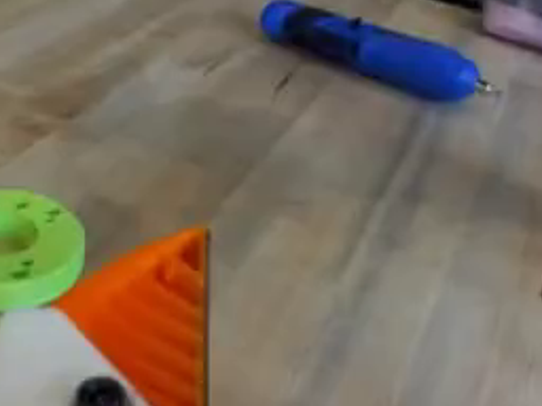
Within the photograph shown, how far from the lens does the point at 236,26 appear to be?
30.85 inches

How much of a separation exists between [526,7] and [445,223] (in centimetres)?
42.0

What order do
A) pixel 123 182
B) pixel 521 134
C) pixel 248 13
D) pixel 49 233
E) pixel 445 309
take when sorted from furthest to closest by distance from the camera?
1. pixel 248 13
2. pixel 521 134
3. pixel 123 182
4. pixel 445 309
5. pixel 49 233

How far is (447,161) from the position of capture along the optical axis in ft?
2.066

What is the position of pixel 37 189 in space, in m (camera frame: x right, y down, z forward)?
(-0.153, -0.009, 0.491)

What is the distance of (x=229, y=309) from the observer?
0.433 metres

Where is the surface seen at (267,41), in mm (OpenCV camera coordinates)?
(-4, -159, 766)

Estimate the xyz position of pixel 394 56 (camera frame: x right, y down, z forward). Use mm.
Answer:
(109, -131, 710)

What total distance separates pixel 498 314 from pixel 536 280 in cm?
5.4

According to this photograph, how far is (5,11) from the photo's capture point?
71.5cm

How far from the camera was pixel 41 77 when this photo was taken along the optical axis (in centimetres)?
61.9

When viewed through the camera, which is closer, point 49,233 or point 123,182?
point 49,233

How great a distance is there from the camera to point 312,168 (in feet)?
1.904

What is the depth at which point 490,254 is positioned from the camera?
529 mm

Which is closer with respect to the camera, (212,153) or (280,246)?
(280,246)

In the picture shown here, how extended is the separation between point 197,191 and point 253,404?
0.185m

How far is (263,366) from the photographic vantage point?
40.1 centimetres

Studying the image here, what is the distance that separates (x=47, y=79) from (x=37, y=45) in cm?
6.6

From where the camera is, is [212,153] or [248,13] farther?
[248,13]

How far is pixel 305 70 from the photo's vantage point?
72.4 cm

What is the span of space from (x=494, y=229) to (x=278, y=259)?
17.1cm

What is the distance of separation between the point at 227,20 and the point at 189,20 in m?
0.042

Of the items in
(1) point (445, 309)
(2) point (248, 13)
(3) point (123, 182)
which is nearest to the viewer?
(1) point (445, 309)
